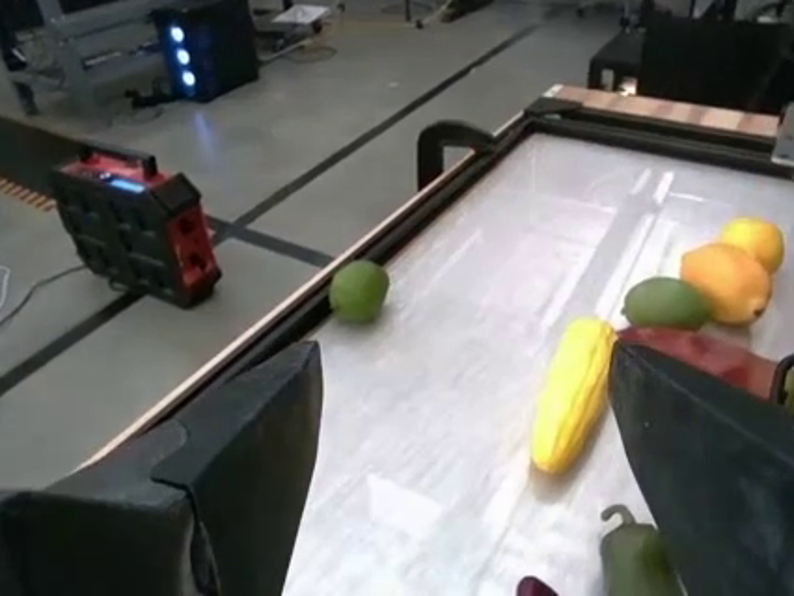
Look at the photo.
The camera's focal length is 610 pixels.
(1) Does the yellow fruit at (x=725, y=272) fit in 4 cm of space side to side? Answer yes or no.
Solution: no
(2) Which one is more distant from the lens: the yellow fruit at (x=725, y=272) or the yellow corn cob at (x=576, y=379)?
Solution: yellow fruit
